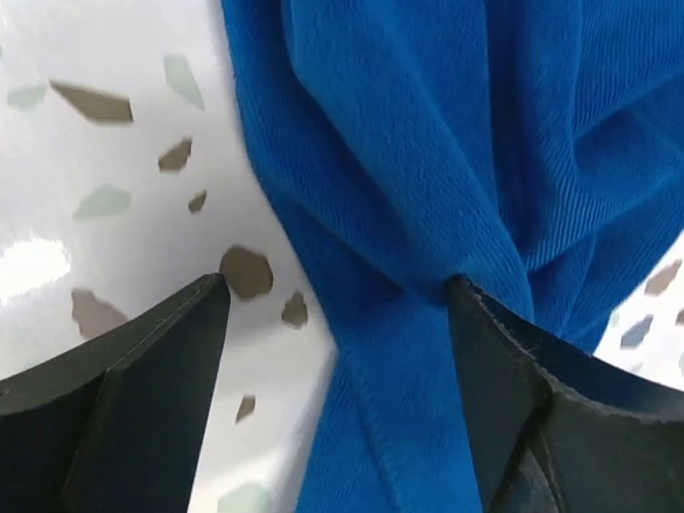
Prompt: distance camera the blue towel at column 467, row 44
Report lengths in metres.
Response: Close to 0.141 m.

Prompt: With a tolerance of 0.03 m, is the gripper pointed at the blue towel at column 467, row 44? Return a boolean.
Response: false

